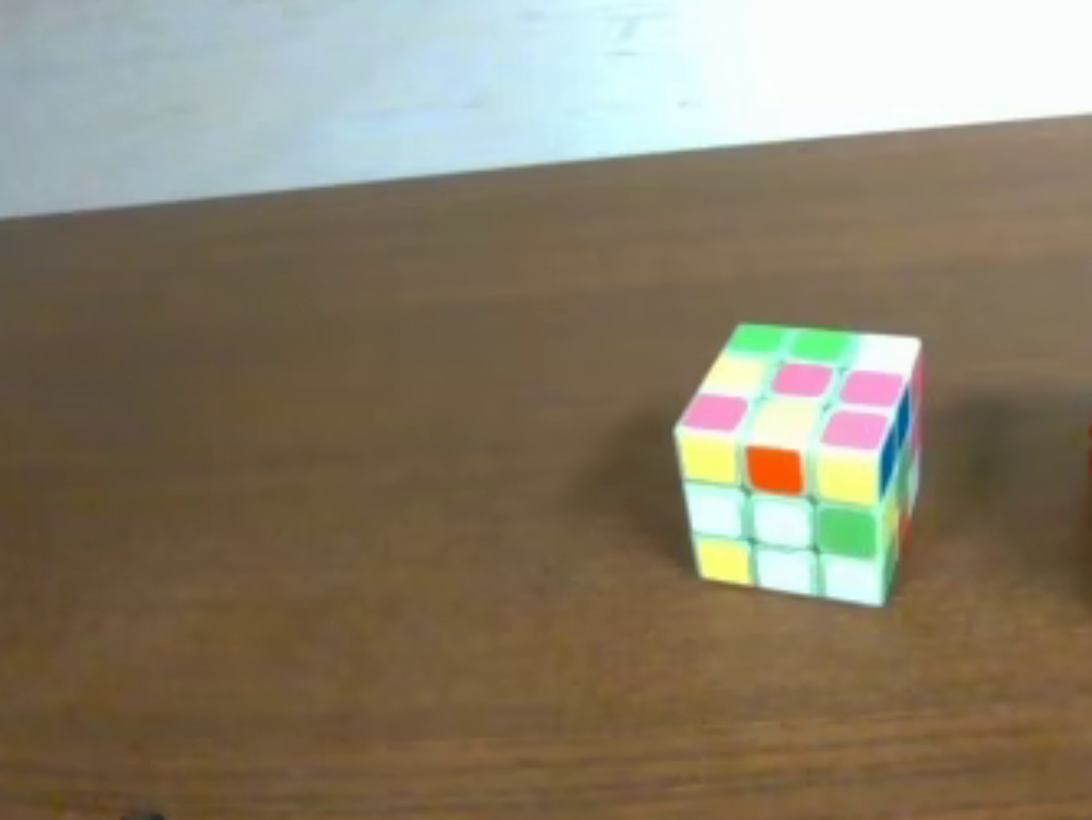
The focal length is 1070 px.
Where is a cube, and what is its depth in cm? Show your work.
Pixel: (801, 421)
Edges: (784, 590), (810, 329)
Span in the image = √((810 - 784)² + (590 - 329)²) = 262 px
Physical span ≈ 7.6 cm
Distance = focal length · physical span / span in the image = 1070 · 7.6 / 262 = 31.0 cm
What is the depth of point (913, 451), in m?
0.319
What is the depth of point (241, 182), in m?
0.615
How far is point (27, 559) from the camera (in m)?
0.371
